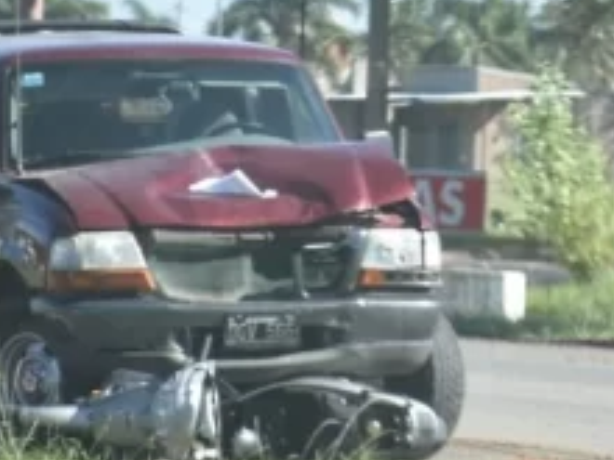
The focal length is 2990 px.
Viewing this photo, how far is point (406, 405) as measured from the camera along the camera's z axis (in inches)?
534

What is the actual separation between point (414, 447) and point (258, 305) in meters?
1.03

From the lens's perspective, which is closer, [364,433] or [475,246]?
[364,433]

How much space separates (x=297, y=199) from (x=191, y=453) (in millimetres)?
1270

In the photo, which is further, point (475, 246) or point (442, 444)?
point (475, 246)

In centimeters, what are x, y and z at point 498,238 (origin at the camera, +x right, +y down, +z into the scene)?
(284, 13, 4447)

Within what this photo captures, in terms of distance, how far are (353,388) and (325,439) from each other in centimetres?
39

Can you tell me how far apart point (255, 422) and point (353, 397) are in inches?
18.5

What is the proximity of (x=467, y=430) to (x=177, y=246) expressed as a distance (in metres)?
3.29

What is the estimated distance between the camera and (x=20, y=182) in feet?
45.0

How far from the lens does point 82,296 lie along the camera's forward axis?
13.2m

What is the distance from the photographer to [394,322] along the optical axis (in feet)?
44.4

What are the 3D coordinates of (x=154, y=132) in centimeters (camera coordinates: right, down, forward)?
(-72, -47, 1434)

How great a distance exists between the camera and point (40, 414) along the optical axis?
42.2 ft

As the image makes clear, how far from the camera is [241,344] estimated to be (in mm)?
13310

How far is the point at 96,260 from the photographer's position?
43.0ft

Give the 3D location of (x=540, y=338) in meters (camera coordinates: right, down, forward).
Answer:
(1.96, 0.92, 25.13)

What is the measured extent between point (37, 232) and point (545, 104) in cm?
2002

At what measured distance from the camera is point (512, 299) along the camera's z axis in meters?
26.2

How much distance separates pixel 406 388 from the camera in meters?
14.1
